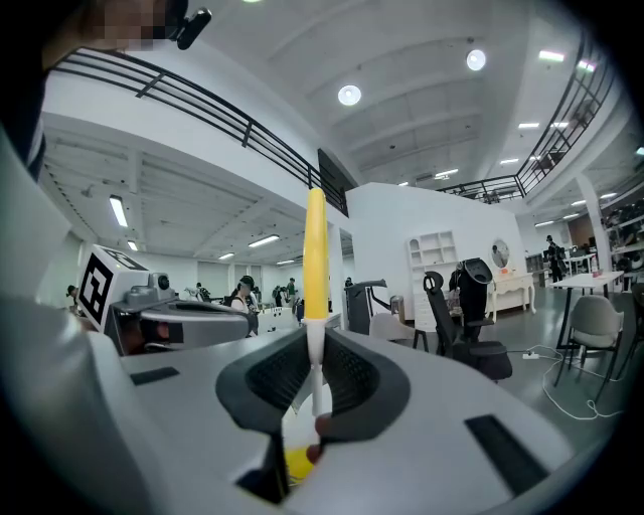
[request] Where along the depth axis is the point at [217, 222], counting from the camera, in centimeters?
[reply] Looks like 303.6 centimeters.
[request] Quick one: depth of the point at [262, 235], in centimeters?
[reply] 418.5 centimeters from the camera.
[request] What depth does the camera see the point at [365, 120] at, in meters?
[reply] Around 3.902 meters.
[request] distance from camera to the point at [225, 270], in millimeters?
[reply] Approximately 6272 millimeters.
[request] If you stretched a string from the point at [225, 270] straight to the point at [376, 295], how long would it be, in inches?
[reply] My estimate is 258.5 inches.
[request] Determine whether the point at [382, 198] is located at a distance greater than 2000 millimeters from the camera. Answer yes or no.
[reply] yes
